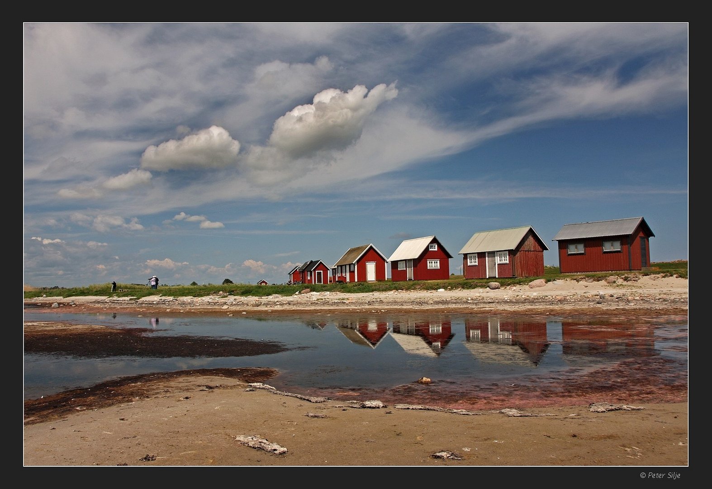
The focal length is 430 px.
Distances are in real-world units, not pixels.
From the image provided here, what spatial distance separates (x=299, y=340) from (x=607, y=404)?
43.9ft

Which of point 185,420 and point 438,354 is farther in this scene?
point 438,354

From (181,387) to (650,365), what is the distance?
12579 mm

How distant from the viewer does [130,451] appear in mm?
6133

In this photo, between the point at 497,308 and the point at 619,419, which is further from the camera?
the point at 497,308

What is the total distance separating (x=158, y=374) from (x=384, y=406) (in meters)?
7.43

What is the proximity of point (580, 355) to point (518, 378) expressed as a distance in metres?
4.04

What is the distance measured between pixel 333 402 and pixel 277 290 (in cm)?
3947

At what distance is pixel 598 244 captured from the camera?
1581 inches

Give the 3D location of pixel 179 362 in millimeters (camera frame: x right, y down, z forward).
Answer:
(-6027, 4031, 14773)

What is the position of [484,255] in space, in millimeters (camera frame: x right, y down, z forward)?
(13884, 1147, 46594)

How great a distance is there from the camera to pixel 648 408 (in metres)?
8.06

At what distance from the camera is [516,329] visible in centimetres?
2020

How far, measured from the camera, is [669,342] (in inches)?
605

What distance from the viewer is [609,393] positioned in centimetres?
945

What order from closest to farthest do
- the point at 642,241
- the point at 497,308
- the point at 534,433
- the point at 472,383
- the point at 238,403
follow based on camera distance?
the point at 534,433
the point at 238,403
the point at 472,383
the point at 497,308
the point at 642,241

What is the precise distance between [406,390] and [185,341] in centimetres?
1330

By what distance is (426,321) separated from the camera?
24844 mm

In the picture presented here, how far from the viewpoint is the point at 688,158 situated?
530 cm

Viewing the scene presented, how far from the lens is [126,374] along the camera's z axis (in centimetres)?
1276

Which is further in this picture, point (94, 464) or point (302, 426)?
point (302, 426)

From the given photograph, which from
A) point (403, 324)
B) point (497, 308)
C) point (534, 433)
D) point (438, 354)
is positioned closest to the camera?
point (534, 433)

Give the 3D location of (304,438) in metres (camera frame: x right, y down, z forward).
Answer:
(-0.78, 2.95, 6.56)
